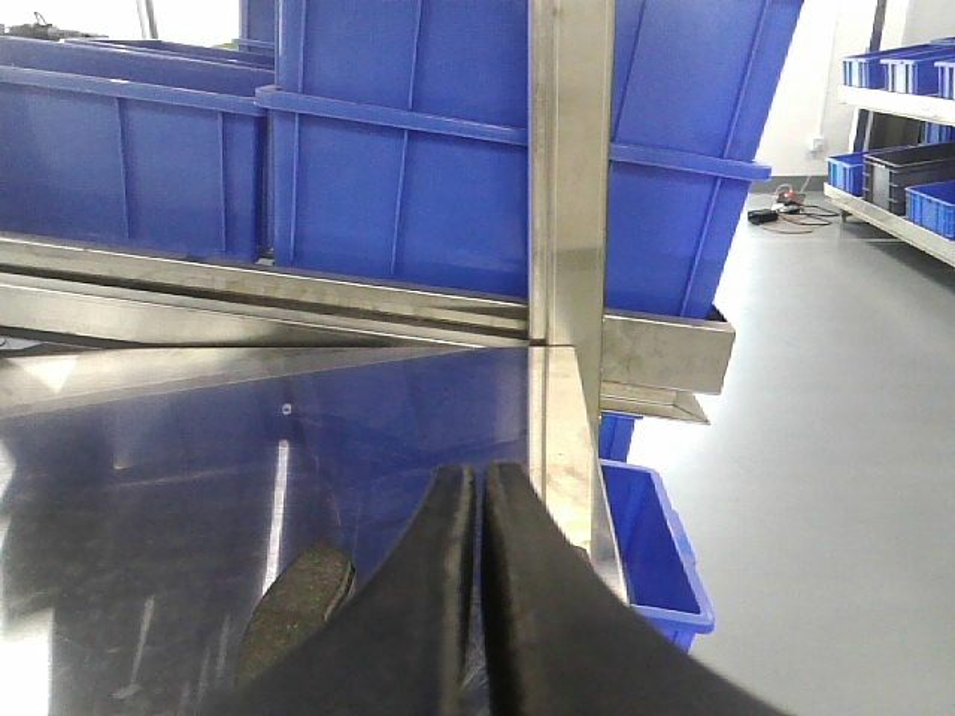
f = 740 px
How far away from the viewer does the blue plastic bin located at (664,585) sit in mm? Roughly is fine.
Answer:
1097 millimetres
